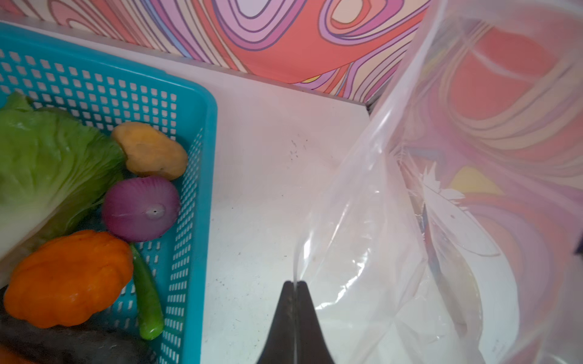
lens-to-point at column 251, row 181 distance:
36.5 centimetres.
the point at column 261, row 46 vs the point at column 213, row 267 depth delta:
16.7 centimetres.
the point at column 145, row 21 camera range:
36.5 centimetres.
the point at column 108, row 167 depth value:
23.2 centimetres.
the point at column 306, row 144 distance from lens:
46.7 centimetres.
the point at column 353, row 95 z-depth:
64.7 centimetres.
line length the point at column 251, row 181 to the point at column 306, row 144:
16.6 centimetres.
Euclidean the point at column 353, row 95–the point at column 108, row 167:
62.6 centimetres.
